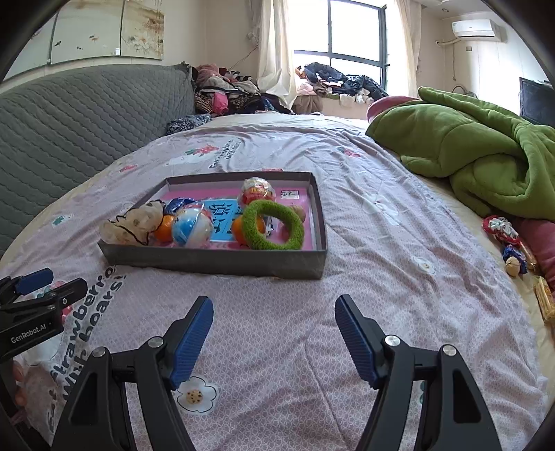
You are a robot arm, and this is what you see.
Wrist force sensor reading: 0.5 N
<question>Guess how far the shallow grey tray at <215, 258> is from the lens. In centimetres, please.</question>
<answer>Estimated at 20.7 centimetres.</answer>
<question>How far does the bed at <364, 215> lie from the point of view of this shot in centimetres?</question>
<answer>30.6 centimetres or so.</answer>
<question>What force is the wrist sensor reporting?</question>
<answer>0.5 N</answer>
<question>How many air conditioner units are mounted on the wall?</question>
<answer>One</answer>
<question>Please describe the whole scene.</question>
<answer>A bedroom is seen from over a bed with a pale, flower-patterned sheet and a grey quilted headboard. A dark-edged box holding colourful toys and a green ring sits on the bed, with a bunched green blanket off to the right. Piles of clothes lie at the back near a bright window, and black gripper fingers with blue parts show at the bottom.</answer>
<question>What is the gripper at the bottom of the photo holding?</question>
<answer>The gripper at the bottom isn't holding anything.</answer>
